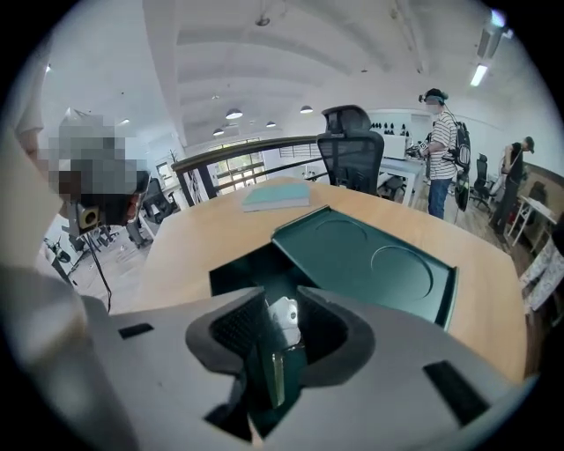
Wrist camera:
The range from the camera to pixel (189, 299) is 20 cm.
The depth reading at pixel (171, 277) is 25 cm.
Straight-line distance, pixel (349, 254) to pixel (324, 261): 4 cm.
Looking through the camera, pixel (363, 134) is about 59 cm away.
